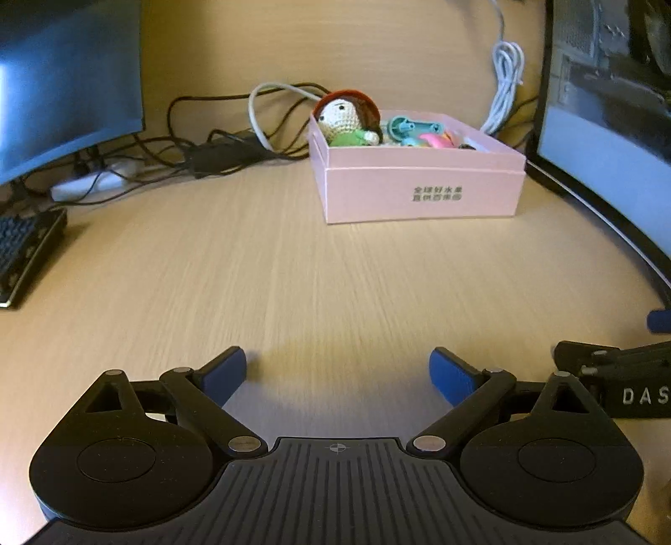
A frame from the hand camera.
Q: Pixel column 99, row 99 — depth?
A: 0.236 metres
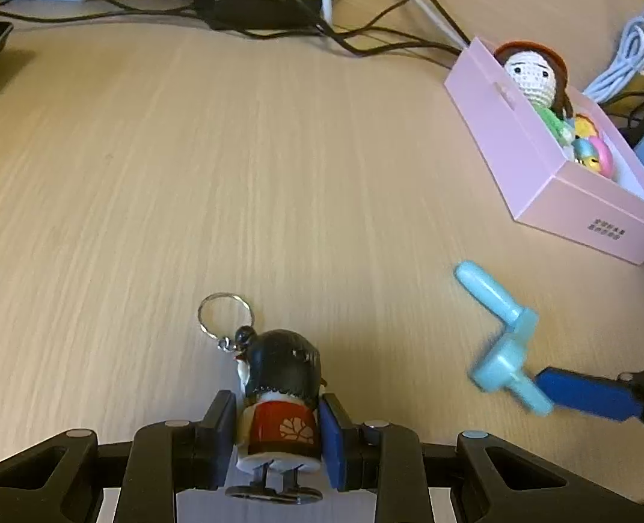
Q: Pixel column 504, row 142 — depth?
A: 0.341 metres
